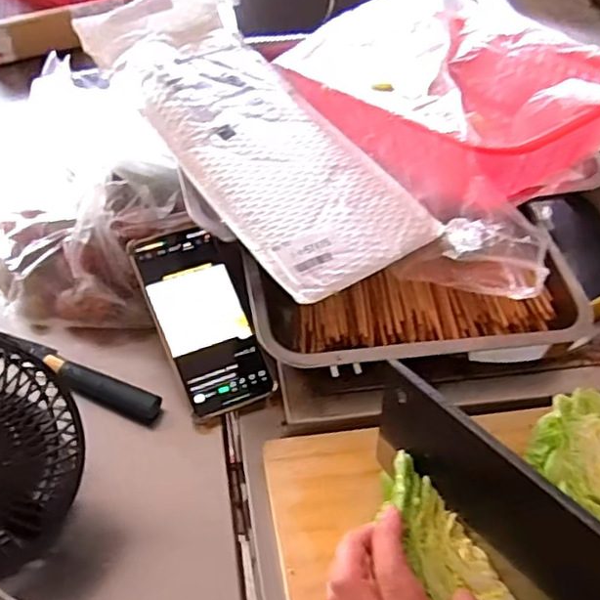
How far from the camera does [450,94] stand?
0.550 meters

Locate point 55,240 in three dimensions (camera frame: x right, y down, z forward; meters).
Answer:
(-0.219, -0.052, 0.563)

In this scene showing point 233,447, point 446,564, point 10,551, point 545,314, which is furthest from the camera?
point 545,314

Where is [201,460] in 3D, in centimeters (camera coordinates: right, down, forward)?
(-8.0, 13.0, 49.9)

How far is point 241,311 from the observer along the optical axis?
552 mm

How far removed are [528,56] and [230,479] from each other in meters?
0.478

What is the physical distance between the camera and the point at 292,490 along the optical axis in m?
0.461

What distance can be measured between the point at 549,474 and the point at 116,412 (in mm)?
341

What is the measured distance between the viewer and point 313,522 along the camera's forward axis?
1.463 ft

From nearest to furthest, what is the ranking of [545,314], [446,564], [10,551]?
[446,564], [10,551], [545,314]

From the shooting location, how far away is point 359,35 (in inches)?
25.53

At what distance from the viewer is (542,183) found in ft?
1.878

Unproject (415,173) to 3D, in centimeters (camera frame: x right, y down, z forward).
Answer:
(9.5, -10.3, 54.5)

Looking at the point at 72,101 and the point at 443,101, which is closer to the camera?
the point at 443,101

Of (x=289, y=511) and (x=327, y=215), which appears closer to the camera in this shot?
(x=289, y=511)

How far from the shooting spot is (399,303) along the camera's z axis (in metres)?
0.556

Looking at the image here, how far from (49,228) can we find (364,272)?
0.959ft

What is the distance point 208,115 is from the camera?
1.869 feet

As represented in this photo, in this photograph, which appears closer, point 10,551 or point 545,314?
point 10,551

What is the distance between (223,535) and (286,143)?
0.333 m

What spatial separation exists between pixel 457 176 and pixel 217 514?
12.66 inches

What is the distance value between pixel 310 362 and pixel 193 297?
0.122 meters

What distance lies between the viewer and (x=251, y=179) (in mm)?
534
